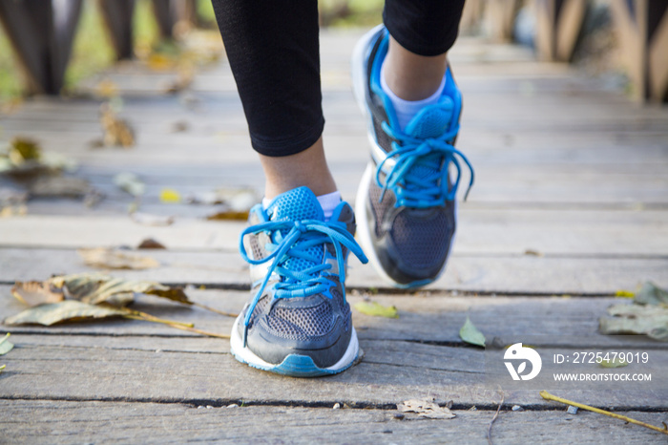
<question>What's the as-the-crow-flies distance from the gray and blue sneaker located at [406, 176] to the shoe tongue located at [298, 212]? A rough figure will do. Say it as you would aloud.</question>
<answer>fourteen centimetres</answer>
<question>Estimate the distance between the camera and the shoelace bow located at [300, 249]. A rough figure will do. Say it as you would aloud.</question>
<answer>sixty-six centimetres</answer>
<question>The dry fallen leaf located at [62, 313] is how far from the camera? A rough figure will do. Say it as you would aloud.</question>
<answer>sixty-nine centimetres</answer>
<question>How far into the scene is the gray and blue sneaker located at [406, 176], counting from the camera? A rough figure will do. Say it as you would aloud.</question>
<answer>seventy-six centimetres</answer>
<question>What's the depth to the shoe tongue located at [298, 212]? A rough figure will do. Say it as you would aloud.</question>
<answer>sixty-six centimetres</answer>
